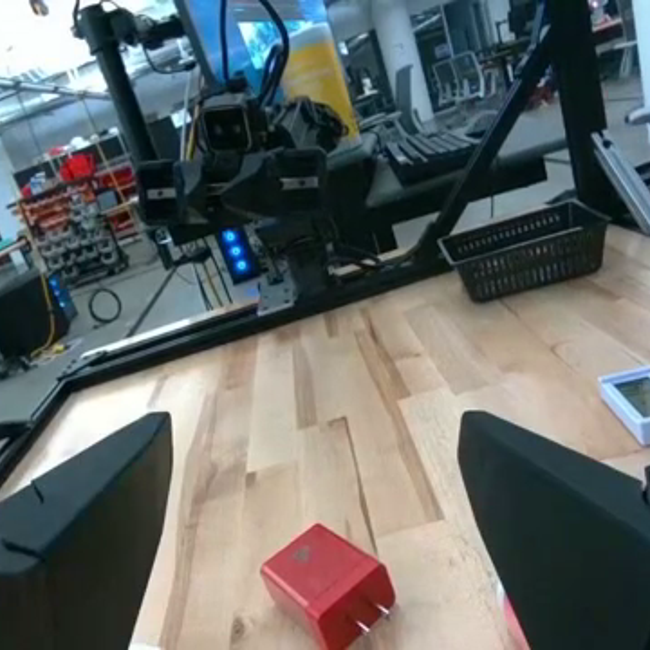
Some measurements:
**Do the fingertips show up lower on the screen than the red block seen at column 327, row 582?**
No

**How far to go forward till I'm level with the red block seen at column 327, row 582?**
Around 5.2 in

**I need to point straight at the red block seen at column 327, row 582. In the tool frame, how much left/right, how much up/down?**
Right 0.8 in / down 6.3 in

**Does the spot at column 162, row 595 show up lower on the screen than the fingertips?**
Yes

